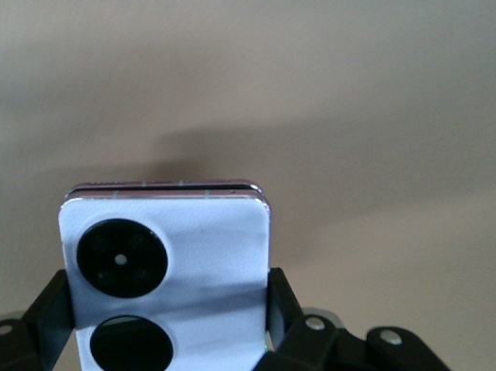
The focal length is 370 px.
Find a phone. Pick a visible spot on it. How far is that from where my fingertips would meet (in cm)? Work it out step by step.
Where the fingertips would meet: at (170, 278), depth ≈ 16.4 cm
Phone: at (166, 257), depth ≈ 13.0 cm
Forward = object depth - fingertip depth = 13.0 - 16.4 = -3.4 cm
Right of the fingertips ≈ 0.1 cm
Down from the fingertips ≈ -2.0 cm
Straight-line distance = √(forward² + right² + down²) = √((-3.4)² + 0.1² + (-2.0)²) = 3.9 cm
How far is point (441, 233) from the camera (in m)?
0.20
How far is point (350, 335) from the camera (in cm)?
11.1
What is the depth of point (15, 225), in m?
0.19
